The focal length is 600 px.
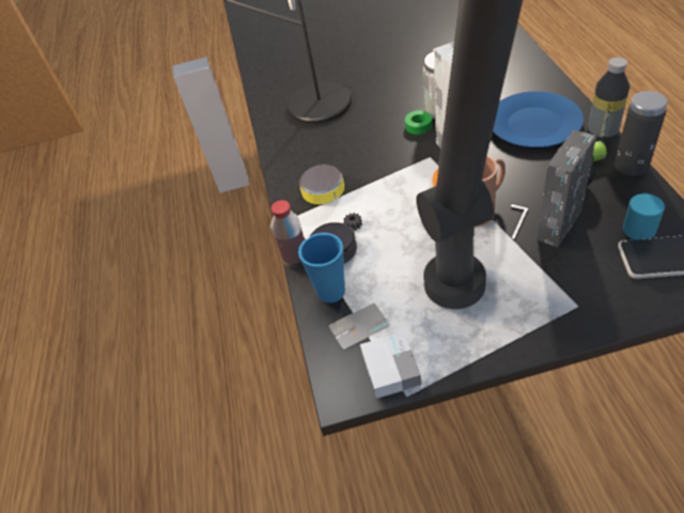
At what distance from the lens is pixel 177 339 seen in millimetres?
2108

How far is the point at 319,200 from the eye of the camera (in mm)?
1165

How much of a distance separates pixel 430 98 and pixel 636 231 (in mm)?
498

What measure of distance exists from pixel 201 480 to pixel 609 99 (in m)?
1.45

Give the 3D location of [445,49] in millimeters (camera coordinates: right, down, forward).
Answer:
(184, -370, 1081)

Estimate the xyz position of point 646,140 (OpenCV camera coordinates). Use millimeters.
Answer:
(523, -200, 1041)

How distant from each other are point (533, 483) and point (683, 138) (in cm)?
157.9

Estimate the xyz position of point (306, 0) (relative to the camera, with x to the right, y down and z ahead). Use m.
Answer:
(-0.104, -0.747, 1.764)

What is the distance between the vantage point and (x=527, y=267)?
1.00m

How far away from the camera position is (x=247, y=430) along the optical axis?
1.84 metres

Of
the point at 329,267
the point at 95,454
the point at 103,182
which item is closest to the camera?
the point at 329,267

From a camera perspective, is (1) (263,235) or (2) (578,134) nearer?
(2) (578,134)

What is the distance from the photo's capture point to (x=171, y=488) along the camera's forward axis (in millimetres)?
1752

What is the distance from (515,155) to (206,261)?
145.2 cm

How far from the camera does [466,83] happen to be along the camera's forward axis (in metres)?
0.63

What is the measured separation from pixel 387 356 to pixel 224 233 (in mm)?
1637

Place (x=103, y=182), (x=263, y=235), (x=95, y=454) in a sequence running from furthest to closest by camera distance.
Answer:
(x=103, y=182) > (x=263, y=235) > (x=95, y=454)

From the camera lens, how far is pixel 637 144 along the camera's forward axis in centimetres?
105.2

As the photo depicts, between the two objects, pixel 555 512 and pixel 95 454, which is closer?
pixel 555 512

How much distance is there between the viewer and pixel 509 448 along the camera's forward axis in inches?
66.44

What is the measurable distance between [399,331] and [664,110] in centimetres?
57.6

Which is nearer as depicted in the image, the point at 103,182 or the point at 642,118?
the point at 642,118

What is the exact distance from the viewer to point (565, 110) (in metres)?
1.24
